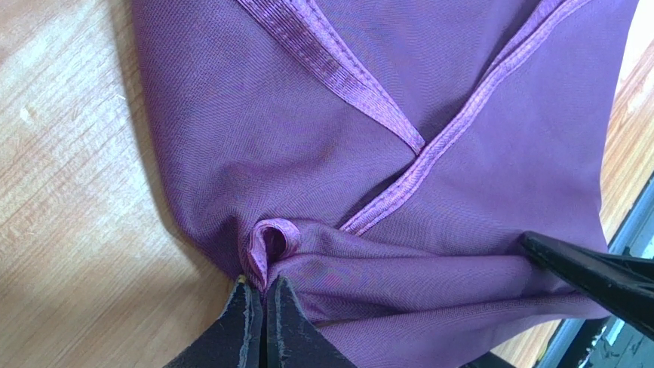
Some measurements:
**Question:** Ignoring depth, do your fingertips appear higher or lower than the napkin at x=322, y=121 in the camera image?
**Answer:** In the camera image, the fingertips appear lower than the napkin at x=322, y=121.

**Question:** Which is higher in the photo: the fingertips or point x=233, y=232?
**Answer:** In the photo, point x=233, y=232 appears higher than the fingertips.

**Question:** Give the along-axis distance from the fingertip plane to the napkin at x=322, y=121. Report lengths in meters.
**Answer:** About 0.046 m.

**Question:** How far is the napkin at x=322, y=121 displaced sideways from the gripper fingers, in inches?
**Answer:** From here, 0.7 in right.

